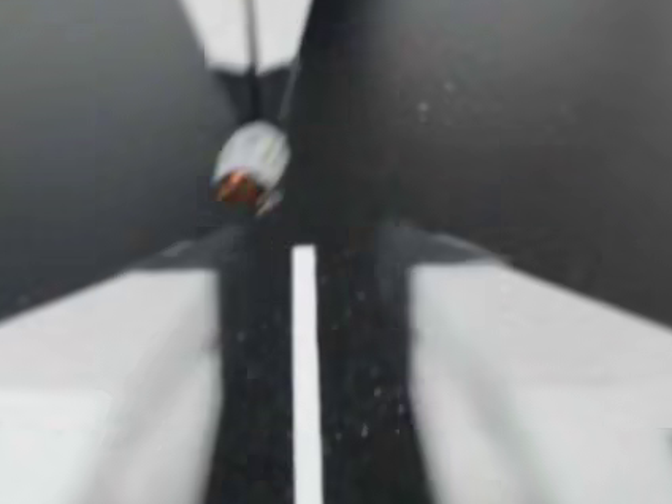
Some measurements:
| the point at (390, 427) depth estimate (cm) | 37.8 |
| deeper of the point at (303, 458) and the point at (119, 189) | point at (119, 189) |
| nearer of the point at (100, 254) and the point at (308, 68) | point at (100, 254) |
